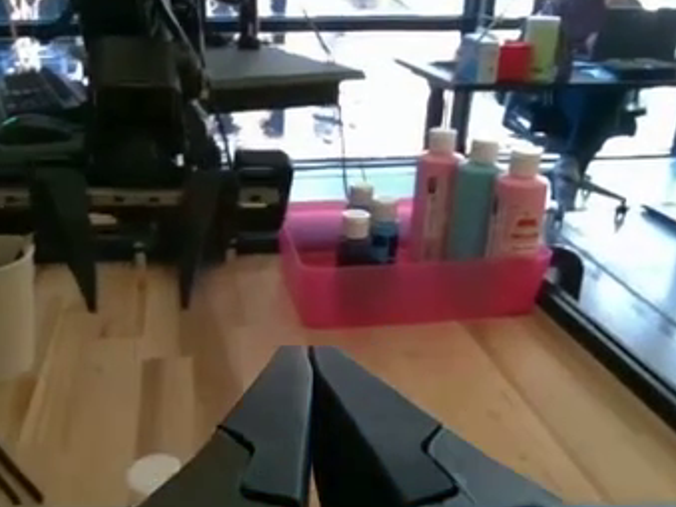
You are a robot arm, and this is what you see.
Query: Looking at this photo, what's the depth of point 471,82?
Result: 2328 millimeters
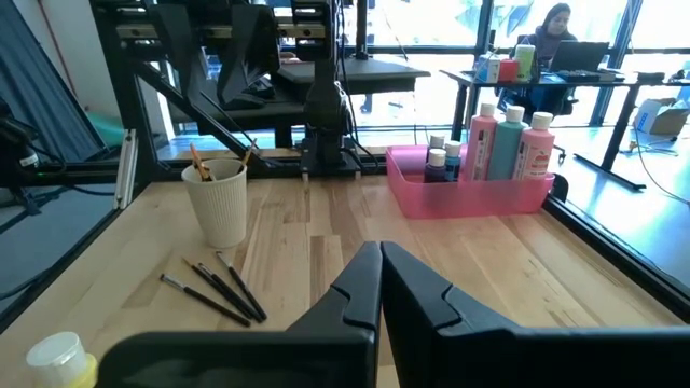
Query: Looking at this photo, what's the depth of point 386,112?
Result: 3561 millimeters
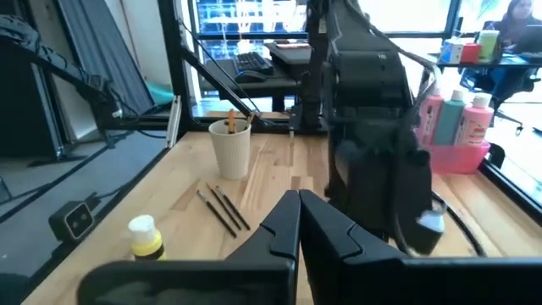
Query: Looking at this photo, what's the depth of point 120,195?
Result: 523 millimeters
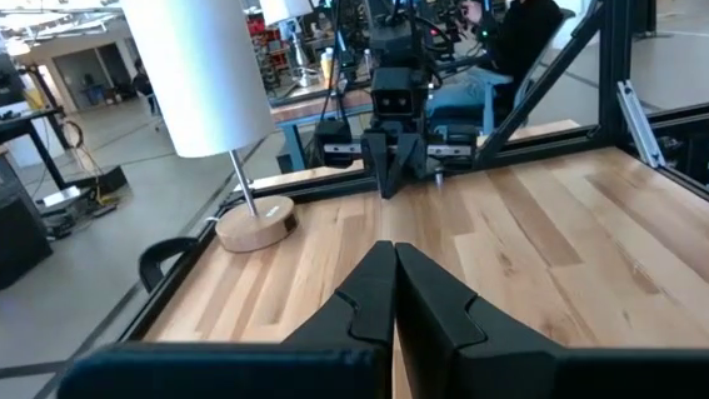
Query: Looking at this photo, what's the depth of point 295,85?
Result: 2136 millimeters
